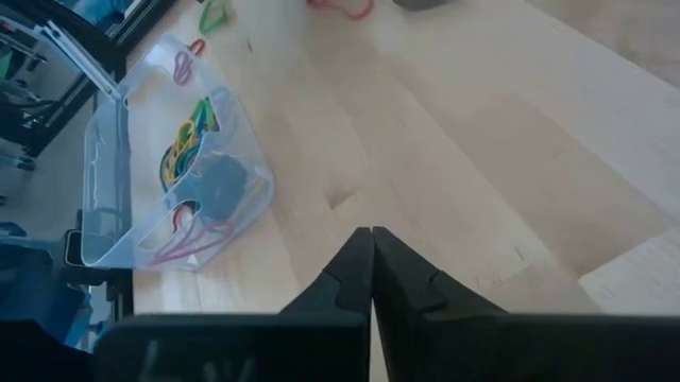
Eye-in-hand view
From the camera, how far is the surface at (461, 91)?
8.9 in
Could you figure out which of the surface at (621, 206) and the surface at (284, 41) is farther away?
the surface at (284, 41)
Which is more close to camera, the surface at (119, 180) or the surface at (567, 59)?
the surface at (567, 59)
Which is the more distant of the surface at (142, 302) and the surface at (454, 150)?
the surface at (142, 302)
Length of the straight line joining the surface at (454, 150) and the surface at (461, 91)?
1.7 in
